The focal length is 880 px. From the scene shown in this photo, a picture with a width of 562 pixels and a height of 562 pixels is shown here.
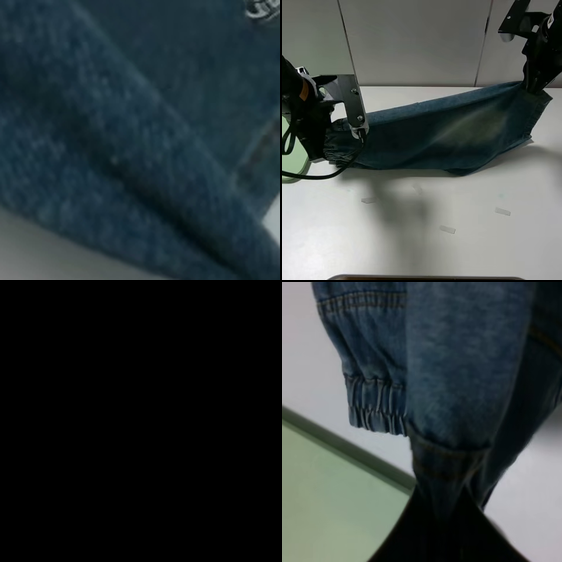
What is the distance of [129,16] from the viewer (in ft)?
0.938

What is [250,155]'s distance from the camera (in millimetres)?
310

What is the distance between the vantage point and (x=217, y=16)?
0.297 meters

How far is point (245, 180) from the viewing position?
31.2 cm

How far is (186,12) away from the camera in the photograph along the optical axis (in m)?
0.293

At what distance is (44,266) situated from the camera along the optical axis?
30.9 cm

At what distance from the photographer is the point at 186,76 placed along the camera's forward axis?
296 mm

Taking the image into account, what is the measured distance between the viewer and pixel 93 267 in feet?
1.029

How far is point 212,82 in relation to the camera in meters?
0.300
